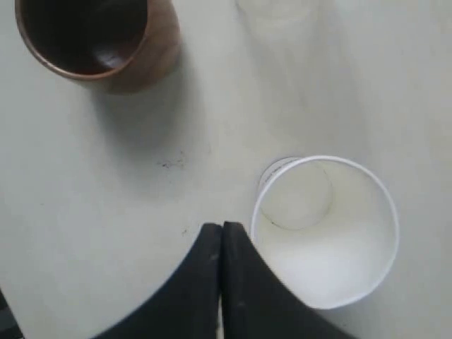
### Aligning with the brown wooden cup @ (99,39). Lateral correction? Vertical correction? In mm, please. No need to be exact. Spell it out.
Seventy-nine millimetres left, sixty-two millimetres up

### With 200 millimetres more along my pointing direction, would I still be short of the brown wooden cup @ (99,39)?
No

